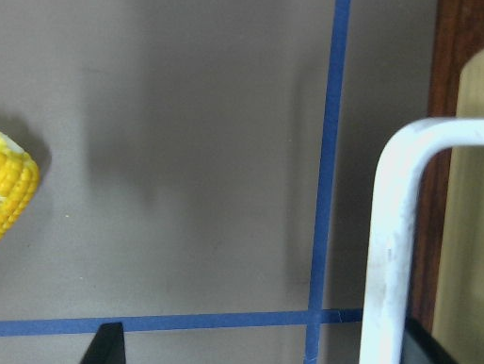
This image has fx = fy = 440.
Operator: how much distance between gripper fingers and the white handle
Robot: about 0.083 metres
